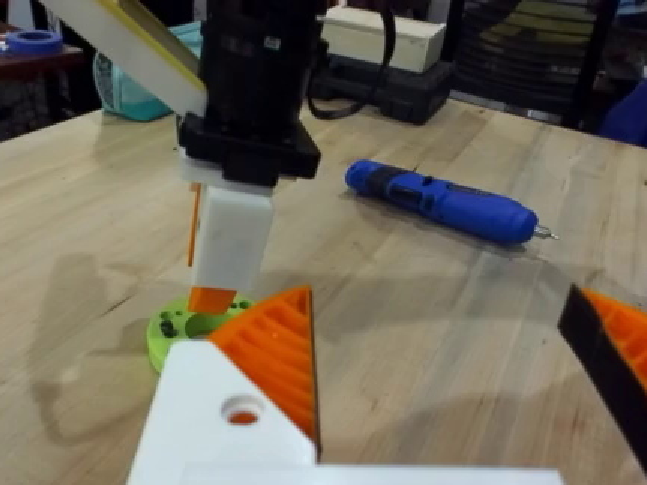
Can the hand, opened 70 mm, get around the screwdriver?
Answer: yes
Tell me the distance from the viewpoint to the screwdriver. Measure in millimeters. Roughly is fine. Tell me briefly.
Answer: Approximately 573 mm.
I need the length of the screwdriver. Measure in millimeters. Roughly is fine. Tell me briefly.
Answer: It comes to about 209 mm.
